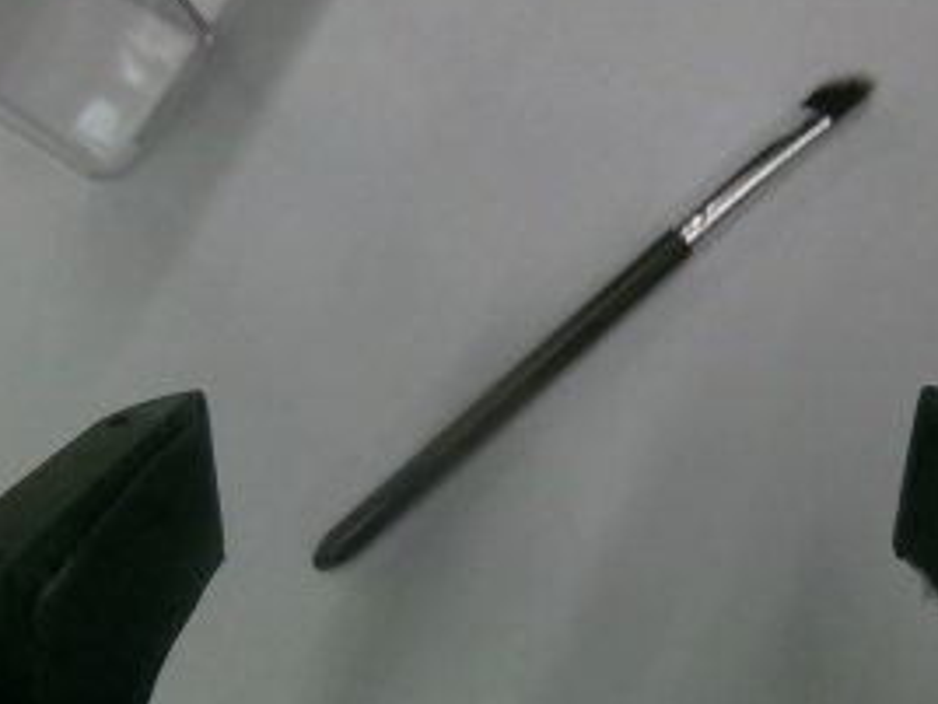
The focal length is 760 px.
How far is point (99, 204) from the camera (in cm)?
17.6
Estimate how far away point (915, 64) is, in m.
0.167
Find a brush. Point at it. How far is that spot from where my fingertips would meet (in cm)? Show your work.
Where the fingertips would meet: pixel (549, 421), depth ≈ 11.4 cm
Brush: pixel (582, 327), depth ≈ 16.4 cm
Ahead = object depth − fingertip depth = 16.4 − 11.4 = 5.0 cm
Right of the fingertips ≈ 1.2 cm
Down from the fingertips ≈ -1.7 cm
Distance = √(ahead² + right² + down²) = √(5.0² + 1.2² + (-1.7)²) = 5.4 cm
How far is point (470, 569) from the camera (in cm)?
16.1
